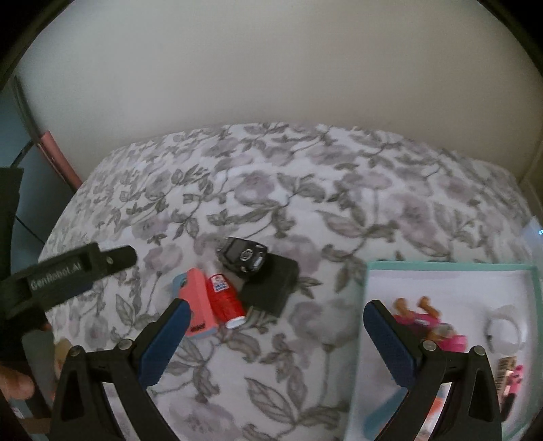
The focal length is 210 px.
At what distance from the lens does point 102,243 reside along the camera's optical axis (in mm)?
290

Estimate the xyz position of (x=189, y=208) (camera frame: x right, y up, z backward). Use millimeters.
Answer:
(-124, 44, -282)

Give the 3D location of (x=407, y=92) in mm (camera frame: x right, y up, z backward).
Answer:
(249, 277, -261)

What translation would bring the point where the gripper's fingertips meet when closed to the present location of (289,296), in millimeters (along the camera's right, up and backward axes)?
(13, -19, -67)

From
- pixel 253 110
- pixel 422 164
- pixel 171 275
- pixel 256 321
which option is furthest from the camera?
pixel 253 110

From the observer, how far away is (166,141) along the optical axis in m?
0.454

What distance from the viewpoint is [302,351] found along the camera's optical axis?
0.547 ft

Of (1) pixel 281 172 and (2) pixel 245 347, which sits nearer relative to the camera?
(2) pixel 245 347

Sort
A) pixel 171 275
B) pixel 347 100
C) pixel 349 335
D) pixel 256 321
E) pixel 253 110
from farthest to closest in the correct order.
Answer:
pixel 253 110 > pixel 347 100 > pixel 171 275 > pixel 256 321 > pixel 349 335

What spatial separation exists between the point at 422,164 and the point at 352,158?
0.122 metres

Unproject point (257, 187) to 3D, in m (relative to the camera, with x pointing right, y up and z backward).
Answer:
(-0.023, 0.069, -0.275)

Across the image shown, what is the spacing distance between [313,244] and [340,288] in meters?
0.056

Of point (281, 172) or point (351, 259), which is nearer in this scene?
point (351, 259)

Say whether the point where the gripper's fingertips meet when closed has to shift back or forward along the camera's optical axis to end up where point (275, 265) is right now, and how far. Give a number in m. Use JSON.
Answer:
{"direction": "forward", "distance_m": 0.057}

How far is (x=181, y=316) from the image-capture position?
95 millimetres

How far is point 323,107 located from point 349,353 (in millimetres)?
416

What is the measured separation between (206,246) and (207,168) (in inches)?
6.39

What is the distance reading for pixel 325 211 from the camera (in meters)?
0.243

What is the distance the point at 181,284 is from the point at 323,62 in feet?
1.392

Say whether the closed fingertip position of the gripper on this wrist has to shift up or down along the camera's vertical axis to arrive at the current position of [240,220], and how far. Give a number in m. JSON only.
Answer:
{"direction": "up", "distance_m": 0.060}

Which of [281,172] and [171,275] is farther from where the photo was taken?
[281,172]

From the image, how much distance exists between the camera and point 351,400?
0.127m

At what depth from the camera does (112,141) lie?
0.568m

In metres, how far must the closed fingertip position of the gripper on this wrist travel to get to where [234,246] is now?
0.074

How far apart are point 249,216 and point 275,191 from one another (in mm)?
48

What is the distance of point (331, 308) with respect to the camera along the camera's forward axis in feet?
0.602

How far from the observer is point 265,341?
17.7 centimetres
